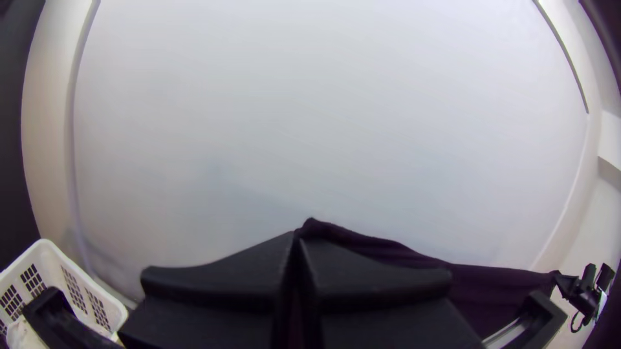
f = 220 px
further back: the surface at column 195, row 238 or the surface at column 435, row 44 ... the surface at column 195, row 238
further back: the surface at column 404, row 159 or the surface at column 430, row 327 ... the surface at column 404, row 159
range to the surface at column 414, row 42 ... 31.7 cm
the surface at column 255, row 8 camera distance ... 30.9 cm
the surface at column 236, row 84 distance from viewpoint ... 36.0 cm
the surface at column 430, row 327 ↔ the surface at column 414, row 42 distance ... 44.9 cm
